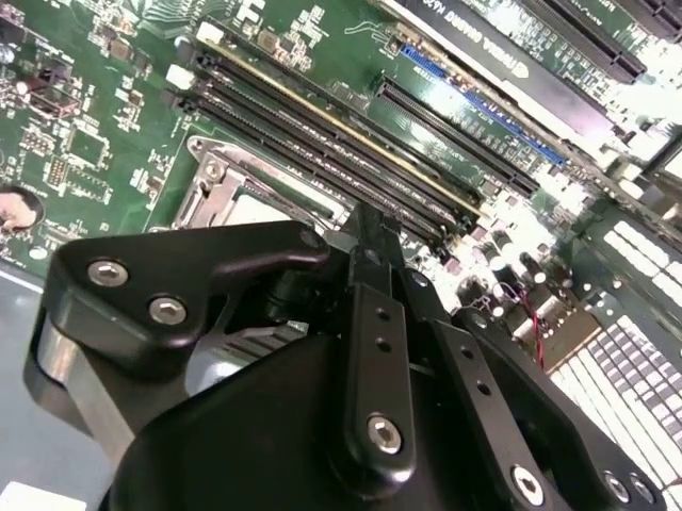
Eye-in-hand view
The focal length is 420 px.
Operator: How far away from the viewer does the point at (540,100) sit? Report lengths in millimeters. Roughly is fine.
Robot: 121
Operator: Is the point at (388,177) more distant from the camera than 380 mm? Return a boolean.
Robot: False
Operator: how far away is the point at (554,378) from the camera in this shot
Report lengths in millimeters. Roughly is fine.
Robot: 216
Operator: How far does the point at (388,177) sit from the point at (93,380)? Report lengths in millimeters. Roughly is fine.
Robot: 161
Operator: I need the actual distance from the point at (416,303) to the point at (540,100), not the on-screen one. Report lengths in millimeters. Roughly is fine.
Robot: 69
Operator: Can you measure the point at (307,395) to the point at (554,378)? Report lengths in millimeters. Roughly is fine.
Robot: 189
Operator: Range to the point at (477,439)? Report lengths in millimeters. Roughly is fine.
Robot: 70
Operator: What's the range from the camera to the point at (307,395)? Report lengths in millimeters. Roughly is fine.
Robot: 73
